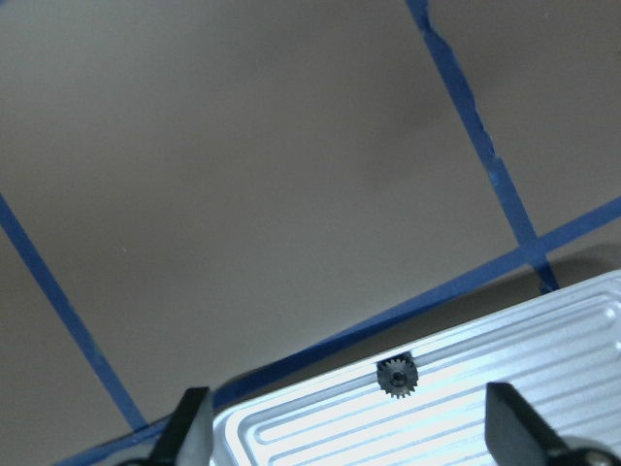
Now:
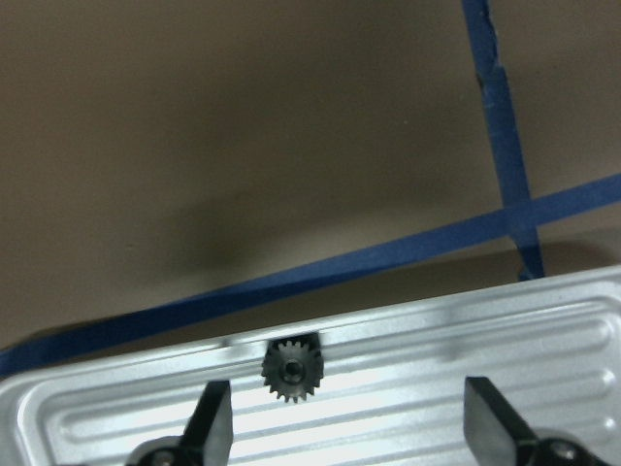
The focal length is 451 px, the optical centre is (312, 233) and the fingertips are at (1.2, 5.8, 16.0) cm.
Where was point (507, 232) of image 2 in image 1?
[526, 261]
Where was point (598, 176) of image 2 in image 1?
[583, 212]
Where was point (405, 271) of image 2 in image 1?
[460, 299]
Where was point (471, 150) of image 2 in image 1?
[489, 214]
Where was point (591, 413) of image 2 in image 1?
[611, 371]
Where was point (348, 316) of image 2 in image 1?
[427, 338]
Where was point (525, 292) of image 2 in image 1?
[546, 300]
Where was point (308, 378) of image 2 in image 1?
[408, 381]
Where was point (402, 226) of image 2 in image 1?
[451, 271]
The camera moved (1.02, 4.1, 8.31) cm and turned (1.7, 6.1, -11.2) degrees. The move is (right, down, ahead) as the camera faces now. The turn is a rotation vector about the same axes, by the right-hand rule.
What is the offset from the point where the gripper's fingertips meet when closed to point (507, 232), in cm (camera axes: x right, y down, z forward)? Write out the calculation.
In image 1: (526, 261)
Lens distortion: small
With the camera's turn undone = (526, 261) rotated by (-1.7, -6.1, 11.2) degrees = (460, 308)
Disparity in y = 308 - 232 = 76 px
Pixels from centre = 308 - 233 = 75 px
Depth = (focal length * move down - pixels from centre * move ahead) / disparity = (451 * 4.1 - 75 * 8.31) / 76 = (1849.1 - 623.25) / 76 = 1225.85 / 76 = 16.1 cm
Right of the camera = (x - centre x) * depth / focal length = (507 - 312) * 16.1 / 451 = 7.0 cm
Down from the camera = (y - centre y) * depth / focal length = (232 - 233) * 16.1 / 451 = 0.0 cm
From the fingertips = (right, down, depth) - fingertips = (7.0, 0.0, 16.1) - (1.2, 5.8, 16.0) = (5.8, -5.8, 0.1) cm
Between the fingers? no
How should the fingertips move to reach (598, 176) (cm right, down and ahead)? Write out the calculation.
In image 1: (583, 212)
Lens distortion: small
With the camera's turn undone = (583, 212) rotated by (-1.7, -6.1, 11.2) degrees = (520, 272)
Disparity in y = 272 - 176 = 96 px
Pixels from centre = 272 - 233 = 39 px
Depth = (focal length * move down - pixels from centre * move ahead) / disparity = (451 * 4.1 - 39 * 8.31) / 96 = (1849.1 - 324.09) / 96 = 1525.01 / 96 = 15.9 cm
Right of the camera = (x - centre x) * depth / focal length = (598 - 312) * 15.9 / 451 = 10.1 cm
Down from the camera = (y - centre y) * depth / focal length = (176 - 233) * 15.9 / 451 = -2.0 cm
From the fingertips = (right, down, depth) - fingertips = (10.1, -2.0, 15.9) - (1.2, 5.8, 16.0) = (8.9, -7.8, -0.1) cm
Between the fingers? no
